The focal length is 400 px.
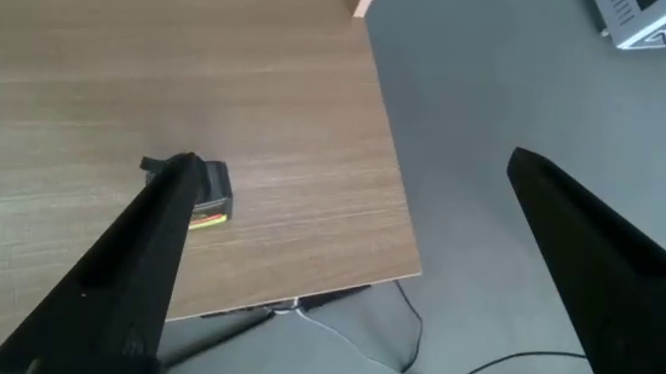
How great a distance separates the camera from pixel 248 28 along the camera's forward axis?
456mm

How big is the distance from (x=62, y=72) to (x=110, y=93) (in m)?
0.050

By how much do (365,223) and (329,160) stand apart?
3.22 inches

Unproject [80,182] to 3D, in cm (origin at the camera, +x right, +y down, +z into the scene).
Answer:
(-24.5, -0.5, 37.1)

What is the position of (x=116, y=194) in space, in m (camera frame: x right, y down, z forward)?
(-0.212, 0.007, 0.378)

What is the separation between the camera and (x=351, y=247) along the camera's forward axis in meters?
0.437

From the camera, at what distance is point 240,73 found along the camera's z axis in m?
0.441

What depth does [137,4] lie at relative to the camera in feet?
1.386

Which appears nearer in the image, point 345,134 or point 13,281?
point 13,281

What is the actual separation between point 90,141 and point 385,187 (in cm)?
31.6

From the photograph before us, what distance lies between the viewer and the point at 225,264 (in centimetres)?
39.5

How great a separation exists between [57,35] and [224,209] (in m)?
0.259

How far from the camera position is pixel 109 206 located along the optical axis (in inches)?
14.73

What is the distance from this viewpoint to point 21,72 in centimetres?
37.3

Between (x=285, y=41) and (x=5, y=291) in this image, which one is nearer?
(x=5, y=291)

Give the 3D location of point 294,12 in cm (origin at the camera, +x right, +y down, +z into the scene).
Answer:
(-4.7, -21.4, 47.9)

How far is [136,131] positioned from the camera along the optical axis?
1.297 ft

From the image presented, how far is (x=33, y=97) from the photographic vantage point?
37.2cm

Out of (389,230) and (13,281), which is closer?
(13,281)

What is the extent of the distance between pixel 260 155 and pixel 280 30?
158 millimetres

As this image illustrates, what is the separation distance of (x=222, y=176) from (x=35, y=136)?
0.211 metres
